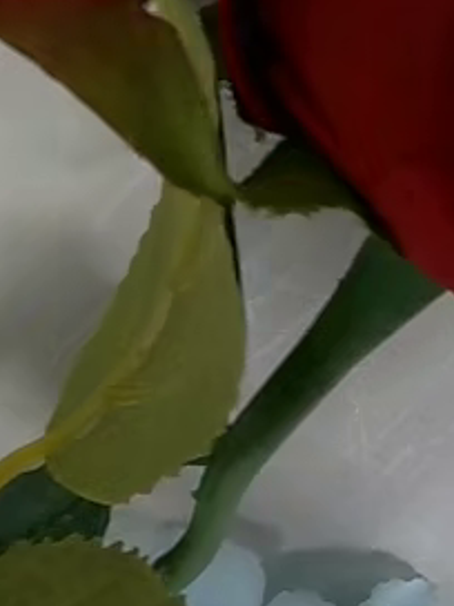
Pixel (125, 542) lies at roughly 14.7 centimetres from the camera.
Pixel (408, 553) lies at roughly 16.4 centimetres from the camera.
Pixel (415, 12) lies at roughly 8.0 centimetres from the camera.
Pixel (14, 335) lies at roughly 11.6 centimetres from the camera.
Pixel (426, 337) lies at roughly 13.0 centimetres from the camera.
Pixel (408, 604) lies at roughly 16.8 centimetres from the camera.
